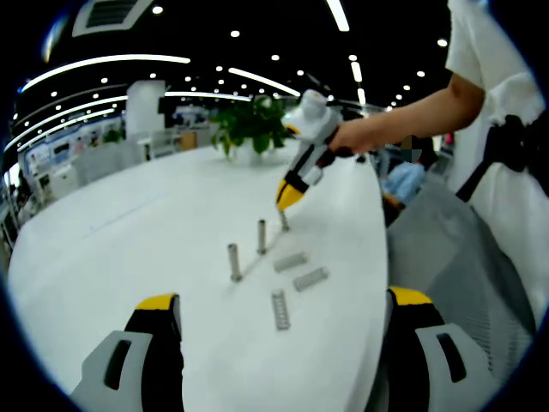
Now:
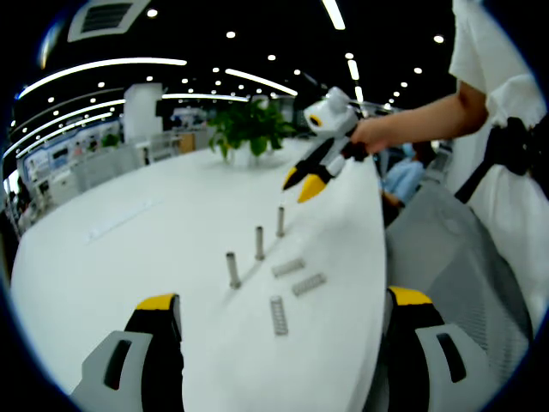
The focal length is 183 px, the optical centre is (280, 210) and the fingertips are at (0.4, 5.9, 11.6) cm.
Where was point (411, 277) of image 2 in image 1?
[411, 276]
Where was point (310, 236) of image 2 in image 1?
[313, 231]
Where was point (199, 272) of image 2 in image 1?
[200, 265]
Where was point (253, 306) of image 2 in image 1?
[254, 300]
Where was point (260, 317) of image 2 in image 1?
[261, 311]
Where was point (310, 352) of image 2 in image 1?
[312, 348]
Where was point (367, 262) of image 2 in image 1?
[369, 259]
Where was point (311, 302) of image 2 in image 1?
[313, 297]
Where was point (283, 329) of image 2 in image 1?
[285, 323]
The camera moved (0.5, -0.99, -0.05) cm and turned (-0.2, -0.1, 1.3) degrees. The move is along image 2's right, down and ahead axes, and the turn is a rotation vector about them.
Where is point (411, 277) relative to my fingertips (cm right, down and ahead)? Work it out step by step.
In image 1: (411, 276)
Lens distortion: too large to triangulate
Estimated depth ≈ 23.1 cm
Right of the camera ≈ 21.9 cm
Down from the camera ≈ 11.2 cm
From the fingertips = (right, down, depth) - fingertips = (21.9, 11.2, 23.1) - (0.4, 5.9, 11.6) = (21.5, 5.3, 11.5) cm
Would the fingertips close on that exact spot? no
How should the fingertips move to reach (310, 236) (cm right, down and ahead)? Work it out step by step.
In image 1: (313, 231)
Lens distortion: small
With the camera's turn undone = (313, 231) rotated by (0.2, 0.1, -1.3) degrees = (314, 230)
Parallax in y = 230 - 236 = -6 px, too small to triangulate
Estimated depth ≈ 35.0 cm
Right of the camera ≈ 6.0 cm
Down from the camera ≈ 5.1 cm
From the fingertips = (right, down, depth) - fingertips = (6.0, 5.1, 35.0) - (0.4, 5.9, 11.6) = (5.6, -0.8, 23.4) cm
Would the fingertips close on that exact spot? no
